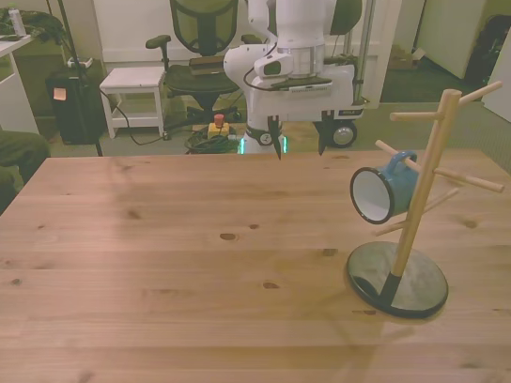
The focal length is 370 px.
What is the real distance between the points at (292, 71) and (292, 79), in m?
0.023
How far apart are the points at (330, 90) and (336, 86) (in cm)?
1.4
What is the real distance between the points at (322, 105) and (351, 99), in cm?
5.6
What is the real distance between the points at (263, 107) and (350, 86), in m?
0.168
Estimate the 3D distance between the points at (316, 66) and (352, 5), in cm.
14.2
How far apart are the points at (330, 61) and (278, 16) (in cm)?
13.0
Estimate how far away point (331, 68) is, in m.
0.697
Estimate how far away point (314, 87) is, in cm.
70.3
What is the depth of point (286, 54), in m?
0.661
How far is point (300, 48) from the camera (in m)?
0.655
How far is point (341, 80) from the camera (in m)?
0.694
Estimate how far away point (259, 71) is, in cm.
67.5
